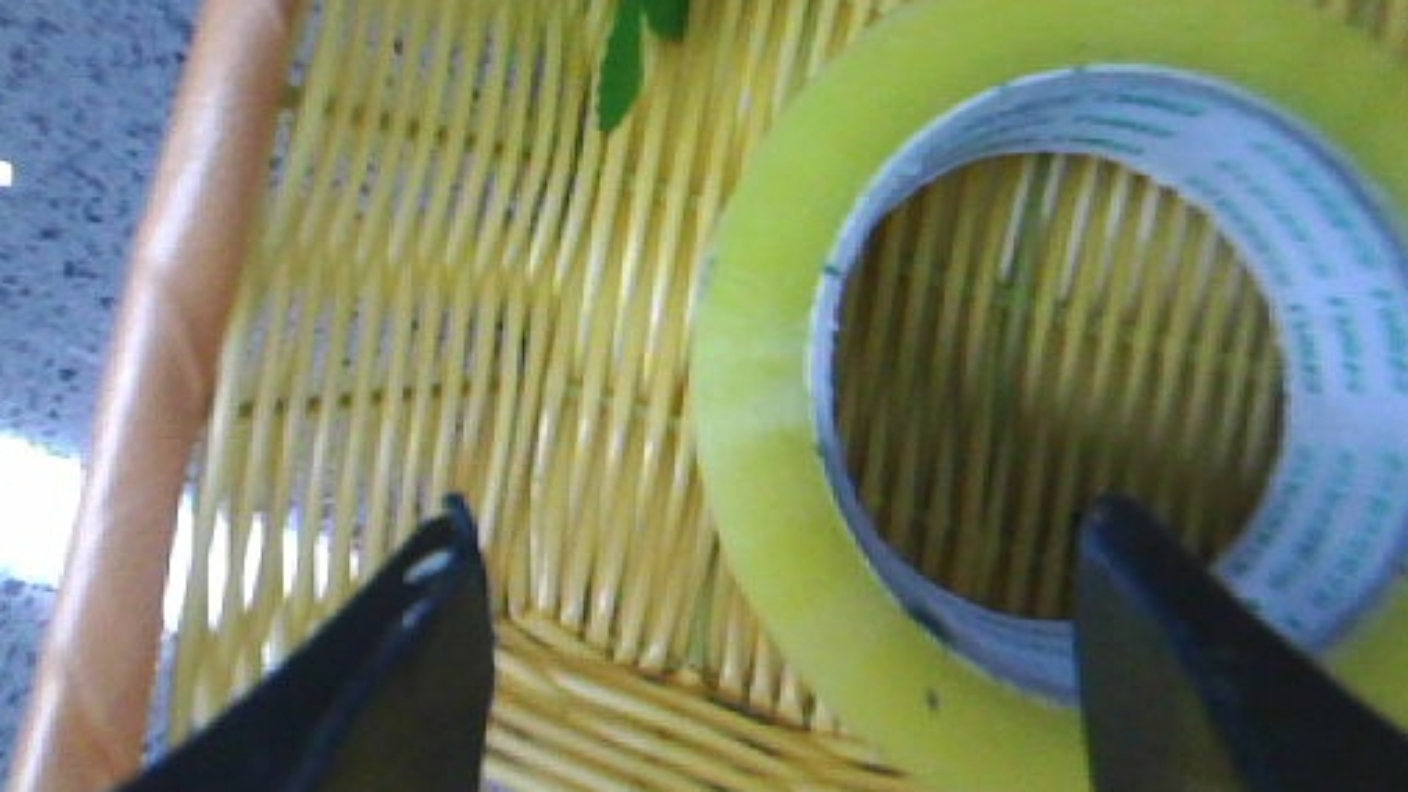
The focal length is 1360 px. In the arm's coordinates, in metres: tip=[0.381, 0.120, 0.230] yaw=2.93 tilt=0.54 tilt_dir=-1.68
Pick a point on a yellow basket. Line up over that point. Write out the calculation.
Yellow basket: at (409, 290)
Going straight down, the gripper lands at: (801, 568)
Offset right in the image ≈ -0.059 m
Offset up in the image ≈ 0.041 m
Image right, in the arm's axes = (cos(yaw), sin(yaw)) = (cos(2.93), sin(2.93)) = (-0.978, 0.210)
Image up, in the arm's axes = (-sin(yaw), cos(yaw)) = (-0.210, -0.978)
Move = offset right × image right + offset up × image up = -0.059 × (-0.978, 0.210) + 0.041 × (-0.210, -0.978) = (0.049, -0.052) m
Target = tip + move = (0.381, 0.120) + (0.049, -0.052) = (0.430, 0.068) m
Distance to move = √(0.049² + (-0.052)²) = 0.071 m
Lined up before moving (within 0.02 m)? 0.071 ≥ 0.02, so no
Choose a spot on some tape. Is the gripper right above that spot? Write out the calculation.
Tape: at (1398, 543)
Going straight down, the gripper lands at: (801, 568)
Offset right in the image ≈ 0.075 m
Offset up in the image ≈ 0.001 m
Image right, in the arm's axes = (cos(yaw), sin(yaw)) = (cos(2.93), sin(2.93)) = (-0.978, 0.210)
Image up, in the arm's axes = (-sin(yaw), cos(yaw)) = (-0.210, -0.978)
Move = offset right × image right + offset up × image up = 0.075 × (-0.978, 0.210) + 0.001 × (-0.210, -0.978) = (-0.074, 0.015) m
Target = tip + move = (0.381, 0.120) + (-0.074, 0.015) = (0.307, 0.135) m
Distance to move = √((-0.074)² + 0.015²) = 0.076 m
Lined up (within 0.02 m)? 0.076 ≥ 0.02, so no
